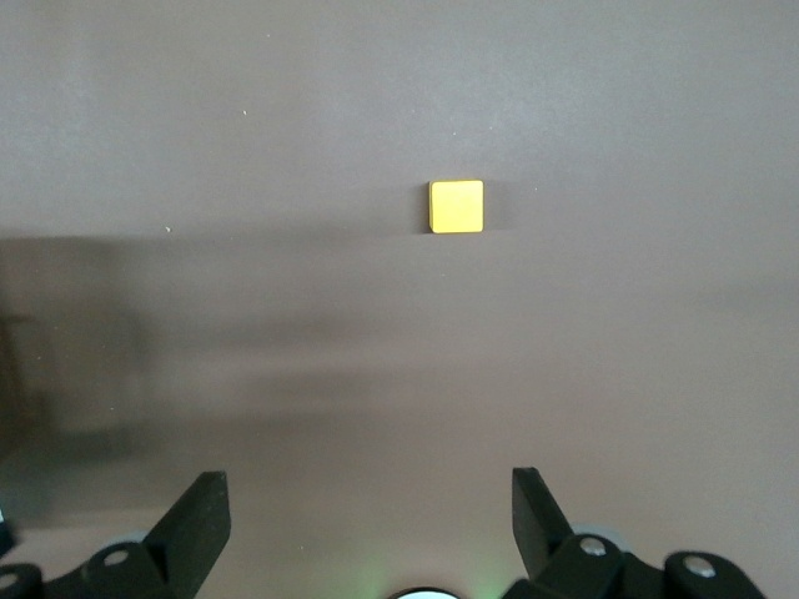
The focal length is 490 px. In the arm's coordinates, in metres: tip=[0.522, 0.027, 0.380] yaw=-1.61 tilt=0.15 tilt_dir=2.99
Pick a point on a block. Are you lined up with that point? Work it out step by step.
Block: at (456, 206)
Going straight down, the gripper lands at: (394, 264)
Error right in the image ≈ 0.061 m
Error up in the image ≈ 0.065 m
Image right, in the arm's axes = (cos(yaw), sin(yaw)) = (cos(-1.61), sin(-1.61)) = (-0.039, -0.999)
Image up, in the arm's axes = (-sin(yaw), cos(yaw)) = (0.999, -0.039)
Move = error right × image right + error up × image up = 0.061 × (-0.039, -0.999) + 0.065 × (0.999, -0.039) = (0.063, -0.063) m
New position = tip + move = (0.522, 0.027) + (0.063, -0.063) = (0.585, -0.036) m
Distance to move = √(0.063² + (-0.063)²) = 0.089 m
Lined up (within 0.02 m)? 0.089 ≥ 0.02, so no
